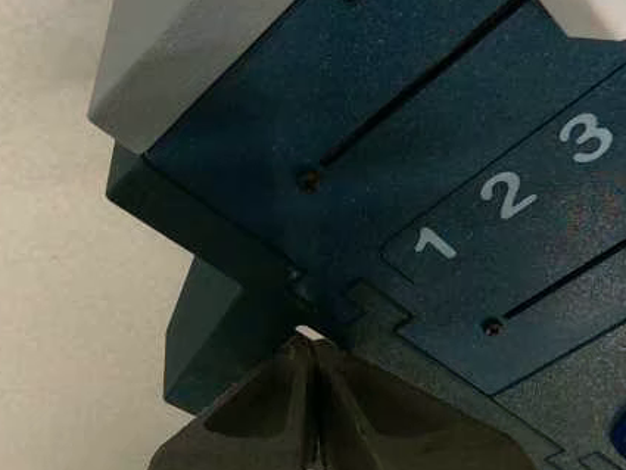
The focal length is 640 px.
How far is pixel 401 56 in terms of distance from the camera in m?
0.09

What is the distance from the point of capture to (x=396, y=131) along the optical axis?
9.6 centimetres

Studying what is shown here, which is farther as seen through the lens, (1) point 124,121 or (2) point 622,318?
(2) point 622,318

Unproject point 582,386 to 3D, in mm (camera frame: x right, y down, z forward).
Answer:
(60, 34, 145)

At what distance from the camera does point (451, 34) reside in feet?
0.29

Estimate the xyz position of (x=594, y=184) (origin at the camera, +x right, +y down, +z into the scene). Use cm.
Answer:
(4.6, -0.8, 10.8)

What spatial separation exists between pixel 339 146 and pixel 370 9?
2.1 cm

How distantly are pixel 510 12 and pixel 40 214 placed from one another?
16.0 centimetres

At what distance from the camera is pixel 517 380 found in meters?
0.14

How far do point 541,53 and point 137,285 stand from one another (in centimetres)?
16.8

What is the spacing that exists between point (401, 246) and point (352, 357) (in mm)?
25

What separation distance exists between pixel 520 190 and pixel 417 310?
3.0 cm

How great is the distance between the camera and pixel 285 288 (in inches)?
4.52

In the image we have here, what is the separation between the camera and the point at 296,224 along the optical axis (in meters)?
0.11

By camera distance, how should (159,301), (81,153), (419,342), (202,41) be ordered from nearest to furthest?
(202,41)
(419,342)
(81,153)
(159,301)

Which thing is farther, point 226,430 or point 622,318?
point 622,318

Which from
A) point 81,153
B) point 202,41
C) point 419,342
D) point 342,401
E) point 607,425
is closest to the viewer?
point 202,41

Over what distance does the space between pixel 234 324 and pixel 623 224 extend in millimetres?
72

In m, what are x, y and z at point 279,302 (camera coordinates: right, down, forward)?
(-0.006, 0.012, 0.117)

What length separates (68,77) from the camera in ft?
0.56

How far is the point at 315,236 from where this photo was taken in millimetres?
108

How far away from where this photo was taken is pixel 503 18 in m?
0.09
